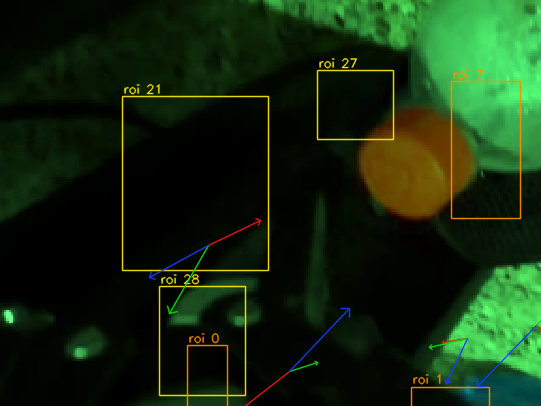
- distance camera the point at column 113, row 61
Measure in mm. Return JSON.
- {"result_mm": 696}
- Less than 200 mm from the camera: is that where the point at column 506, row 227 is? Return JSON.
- {"result": false}
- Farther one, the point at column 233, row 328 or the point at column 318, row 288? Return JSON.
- {"result": "point at column 318, row 288"}
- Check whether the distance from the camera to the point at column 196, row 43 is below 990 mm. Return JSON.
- {"result": true}
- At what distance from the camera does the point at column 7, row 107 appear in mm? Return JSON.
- {"result_mm": 620}
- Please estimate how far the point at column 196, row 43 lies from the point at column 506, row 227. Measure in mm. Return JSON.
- {"result_mm": 263}
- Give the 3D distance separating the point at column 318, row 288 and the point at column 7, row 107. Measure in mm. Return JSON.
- {"result_mm": 523}
